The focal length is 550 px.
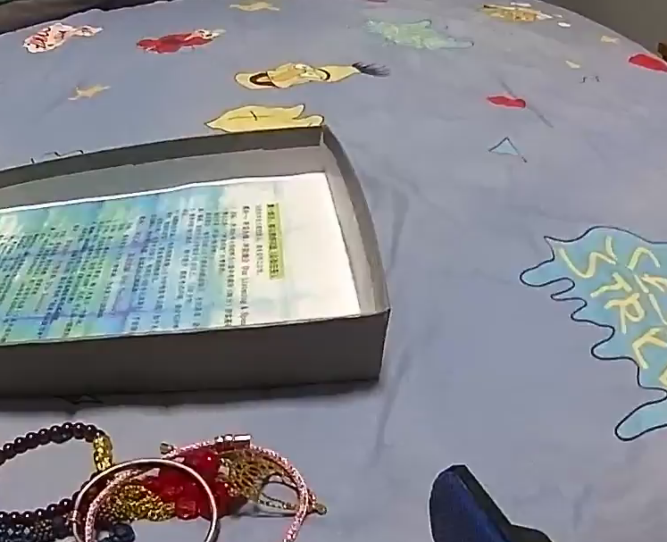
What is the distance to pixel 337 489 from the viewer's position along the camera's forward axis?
0.182 metres

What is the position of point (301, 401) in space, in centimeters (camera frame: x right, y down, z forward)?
(-1.2, 5.2, 21.6)

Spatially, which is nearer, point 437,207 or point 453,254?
point 453,254

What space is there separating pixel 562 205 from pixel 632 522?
222 millimetres

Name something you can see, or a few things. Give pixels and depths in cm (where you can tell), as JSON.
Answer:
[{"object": "grey box", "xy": [122, 356], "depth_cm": 20.0}, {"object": "silver bangle", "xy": [140, 535]}]

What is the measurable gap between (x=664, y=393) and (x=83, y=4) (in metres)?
1.208

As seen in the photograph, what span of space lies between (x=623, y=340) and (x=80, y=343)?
0.247 m

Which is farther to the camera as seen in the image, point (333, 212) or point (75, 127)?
point (75, 127)

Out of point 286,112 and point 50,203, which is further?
point 286,112

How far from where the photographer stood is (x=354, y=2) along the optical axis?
92.0 cm

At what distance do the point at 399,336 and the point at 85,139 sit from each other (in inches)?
14.07

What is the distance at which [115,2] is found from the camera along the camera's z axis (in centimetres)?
102.4

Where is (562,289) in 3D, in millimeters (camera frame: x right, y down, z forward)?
(122, 7, 274)

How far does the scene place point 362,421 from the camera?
8.21 inches

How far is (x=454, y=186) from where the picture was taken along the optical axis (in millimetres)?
360

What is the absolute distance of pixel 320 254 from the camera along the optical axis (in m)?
0.297

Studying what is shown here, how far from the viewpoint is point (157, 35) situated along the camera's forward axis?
78.3cm

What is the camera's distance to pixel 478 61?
0.612 metres
